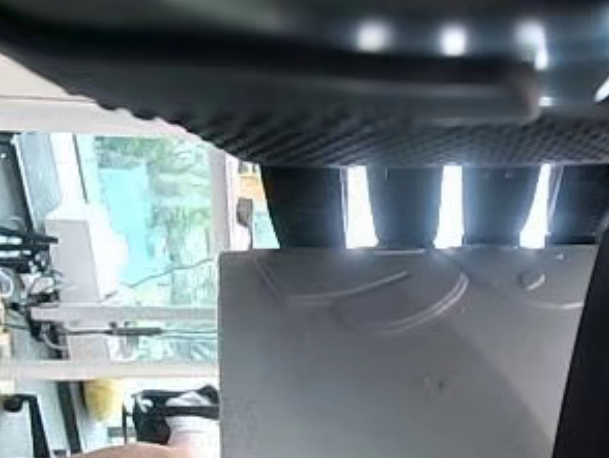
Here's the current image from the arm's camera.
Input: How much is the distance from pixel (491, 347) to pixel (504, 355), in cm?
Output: 0.2 centimeters
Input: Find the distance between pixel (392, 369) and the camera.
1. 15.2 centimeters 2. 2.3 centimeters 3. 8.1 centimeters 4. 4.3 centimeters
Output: 3
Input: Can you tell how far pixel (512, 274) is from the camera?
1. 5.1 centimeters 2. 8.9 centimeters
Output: 2
